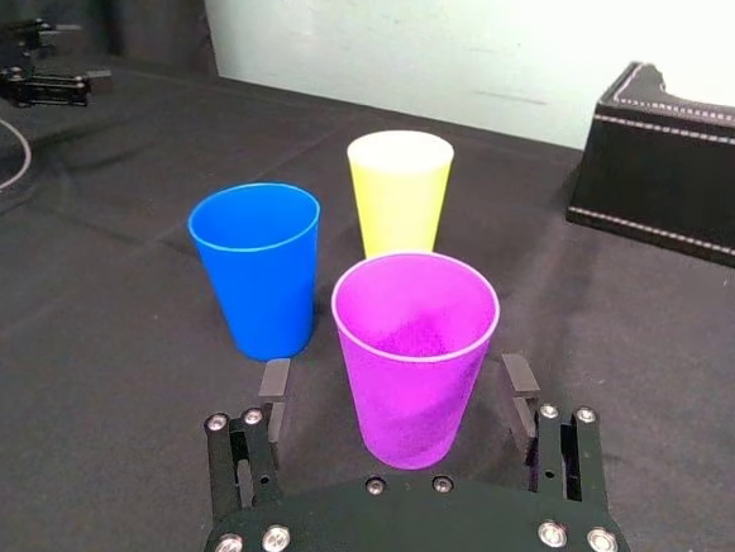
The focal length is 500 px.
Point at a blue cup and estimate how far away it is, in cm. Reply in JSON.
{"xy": [259, 267], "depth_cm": 22.3}
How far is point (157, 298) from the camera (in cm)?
31.7
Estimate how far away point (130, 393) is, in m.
0.255
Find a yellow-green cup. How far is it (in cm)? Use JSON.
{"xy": [400, 191], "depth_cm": 28.4}
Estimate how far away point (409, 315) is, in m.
0.236
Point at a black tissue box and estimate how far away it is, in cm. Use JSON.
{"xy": [682, 186], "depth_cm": 32.9}
